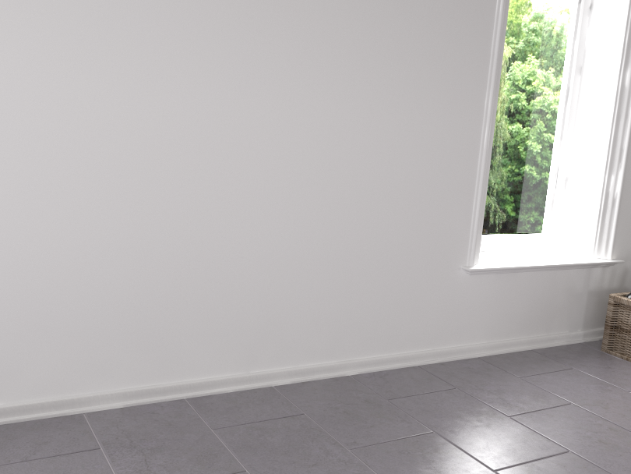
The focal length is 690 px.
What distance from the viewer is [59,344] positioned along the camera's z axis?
6.47 feet

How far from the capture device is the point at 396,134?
2402mm

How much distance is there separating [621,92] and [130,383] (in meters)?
2.34

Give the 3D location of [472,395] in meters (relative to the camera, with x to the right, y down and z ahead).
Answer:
(0.54, 0.55, 2.36)

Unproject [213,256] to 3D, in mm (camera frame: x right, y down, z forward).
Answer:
(-315, 59, 2152)

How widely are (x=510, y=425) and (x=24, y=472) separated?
139cm

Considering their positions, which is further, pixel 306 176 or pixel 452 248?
pixel 452 248

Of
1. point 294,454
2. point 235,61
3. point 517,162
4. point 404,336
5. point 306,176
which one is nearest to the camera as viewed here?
point 294,454

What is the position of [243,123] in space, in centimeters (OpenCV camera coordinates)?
(-22, -35, 212)

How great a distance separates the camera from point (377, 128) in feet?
7.73

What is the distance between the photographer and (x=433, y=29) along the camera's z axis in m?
2.39

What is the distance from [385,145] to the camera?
7.83 feet

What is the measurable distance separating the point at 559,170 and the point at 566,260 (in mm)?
468

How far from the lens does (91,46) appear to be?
187 cm

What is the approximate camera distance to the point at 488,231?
3.07m

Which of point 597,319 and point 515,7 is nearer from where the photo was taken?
point 515,7

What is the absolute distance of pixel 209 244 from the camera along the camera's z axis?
2.14 meters

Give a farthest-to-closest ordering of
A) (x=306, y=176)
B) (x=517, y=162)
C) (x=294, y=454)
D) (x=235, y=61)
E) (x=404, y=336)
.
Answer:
(x=517, y=162), (x=404, y=336), (x=306, y=176), (x=235, y=61), (x=294, y=454)

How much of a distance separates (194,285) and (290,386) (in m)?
0.49

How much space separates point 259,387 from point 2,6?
1343 mm

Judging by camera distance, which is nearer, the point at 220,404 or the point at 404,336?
the point at 220,404

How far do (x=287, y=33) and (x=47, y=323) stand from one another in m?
1.11

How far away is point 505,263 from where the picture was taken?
110 inches
